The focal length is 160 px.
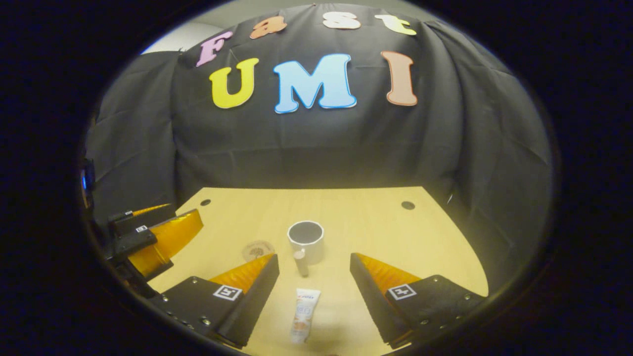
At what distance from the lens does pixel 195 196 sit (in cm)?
62.0

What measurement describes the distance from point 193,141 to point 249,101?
0.455 m

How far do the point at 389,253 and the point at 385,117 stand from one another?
22.33 inches

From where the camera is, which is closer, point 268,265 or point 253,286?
point 253,286

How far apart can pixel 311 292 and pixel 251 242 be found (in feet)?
0.756

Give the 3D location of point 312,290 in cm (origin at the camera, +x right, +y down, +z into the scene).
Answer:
(-1.0, 25.4, 25.6)

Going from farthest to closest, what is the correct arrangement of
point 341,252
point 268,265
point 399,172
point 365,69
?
1. point 399,172
2. point 365,69
3. point 341,252
4. point 268,265

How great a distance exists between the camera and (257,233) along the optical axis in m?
0.425

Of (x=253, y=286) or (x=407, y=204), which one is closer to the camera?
(x=253, y=286)

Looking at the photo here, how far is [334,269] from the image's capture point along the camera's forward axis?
12.19 inches

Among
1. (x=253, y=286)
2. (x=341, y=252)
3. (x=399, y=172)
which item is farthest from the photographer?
(x=399, y=172)

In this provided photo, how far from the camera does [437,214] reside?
431 millimetres

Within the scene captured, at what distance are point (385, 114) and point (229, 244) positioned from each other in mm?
771

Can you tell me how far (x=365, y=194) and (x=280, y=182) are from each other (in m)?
0.401

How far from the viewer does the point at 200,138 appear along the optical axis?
68.4 cm

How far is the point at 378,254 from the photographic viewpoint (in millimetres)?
332

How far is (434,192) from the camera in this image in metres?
0.667

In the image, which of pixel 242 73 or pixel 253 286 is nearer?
pixel 253 286

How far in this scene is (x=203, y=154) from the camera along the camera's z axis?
722mm

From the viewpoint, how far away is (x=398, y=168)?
654mm

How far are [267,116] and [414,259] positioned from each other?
2.613 feet

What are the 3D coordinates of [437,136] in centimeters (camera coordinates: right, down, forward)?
(56.0, -24.4, 54.5)

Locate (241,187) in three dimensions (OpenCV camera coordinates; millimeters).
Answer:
(-413, 29, 791)
